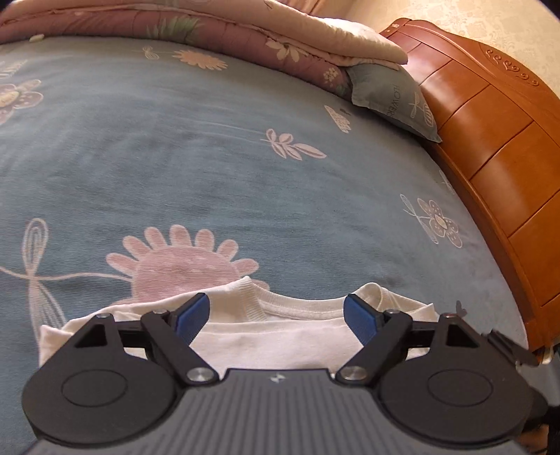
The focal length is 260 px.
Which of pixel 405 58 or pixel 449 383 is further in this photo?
pixel 405 58

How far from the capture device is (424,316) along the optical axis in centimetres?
29.5

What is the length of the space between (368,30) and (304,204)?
3.141 ft

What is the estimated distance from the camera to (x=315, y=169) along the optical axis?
1.348 feet

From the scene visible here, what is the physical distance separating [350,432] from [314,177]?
38.0cm

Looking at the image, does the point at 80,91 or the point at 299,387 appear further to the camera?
the point at 80,91

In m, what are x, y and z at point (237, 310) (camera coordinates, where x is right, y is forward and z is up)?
(-0.033, 0.211, -0.062)

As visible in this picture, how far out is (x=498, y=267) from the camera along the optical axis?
58.6 cm

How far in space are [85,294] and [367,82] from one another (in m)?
0.917

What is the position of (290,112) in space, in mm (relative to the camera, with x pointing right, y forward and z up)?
(29, 518, 267)

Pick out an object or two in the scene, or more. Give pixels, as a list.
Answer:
- wooden headboard [497,147]

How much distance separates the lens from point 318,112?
1.918 feet

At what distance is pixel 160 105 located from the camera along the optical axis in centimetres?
34.6

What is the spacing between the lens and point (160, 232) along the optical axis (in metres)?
0.231

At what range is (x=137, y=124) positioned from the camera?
0.984 feet

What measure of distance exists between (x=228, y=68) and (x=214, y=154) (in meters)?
0.398

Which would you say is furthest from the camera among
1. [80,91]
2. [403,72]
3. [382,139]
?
[403,72]

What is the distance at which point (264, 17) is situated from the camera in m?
0.584
